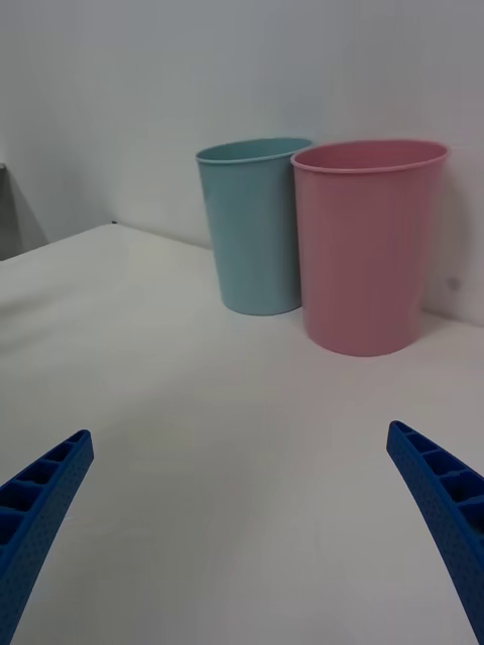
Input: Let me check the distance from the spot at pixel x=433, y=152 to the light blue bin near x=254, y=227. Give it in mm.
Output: 218 millimeters.
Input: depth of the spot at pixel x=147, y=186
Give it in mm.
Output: 903 millimeters.
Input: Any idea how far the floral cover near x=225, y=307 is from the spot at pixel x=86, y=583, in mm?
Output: Not in frame.
